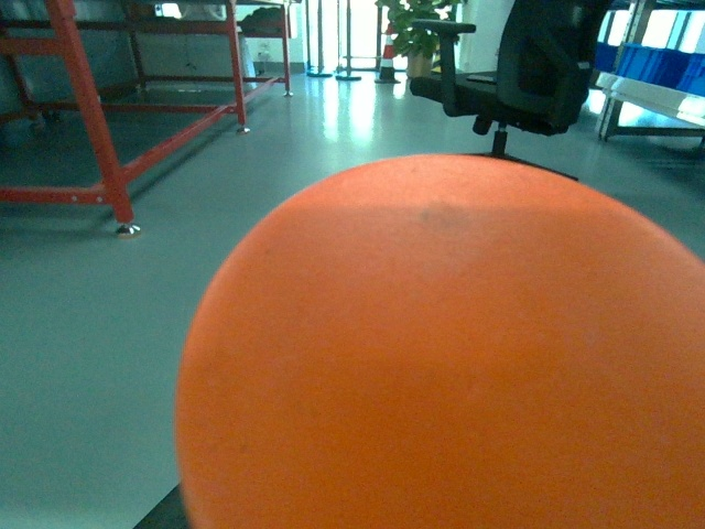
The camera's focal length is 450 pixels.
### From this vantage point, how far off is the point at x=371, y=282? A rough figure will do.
~0.07 metres

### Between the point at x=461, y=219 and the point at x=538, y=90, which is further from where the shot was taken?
The point at x=538, y=90

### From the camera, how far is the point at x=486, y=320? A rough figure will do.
~0.07 metres

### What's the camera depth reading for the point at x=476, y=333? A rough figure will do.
~0.06 metres

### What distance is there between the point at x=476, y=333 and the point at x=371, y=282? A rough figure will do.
~0.02 metres

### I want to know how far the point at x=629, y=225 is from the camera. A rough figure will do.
~0.08 metres

